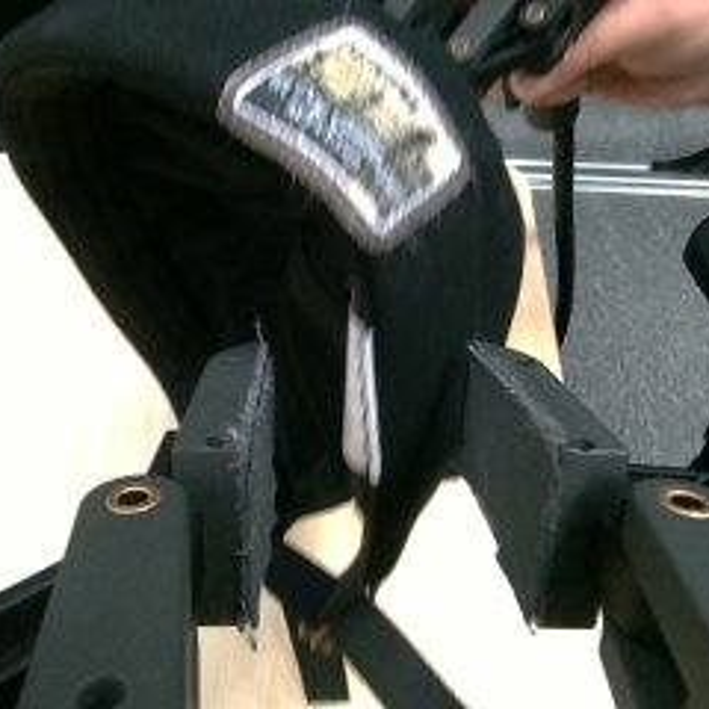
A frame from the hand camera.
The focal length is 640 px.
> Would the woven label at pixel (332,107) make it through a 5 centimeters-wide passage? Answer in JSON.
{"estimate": true}
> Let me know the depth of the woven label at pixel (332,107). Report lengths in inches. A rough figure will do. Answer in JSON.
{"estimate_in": 4}
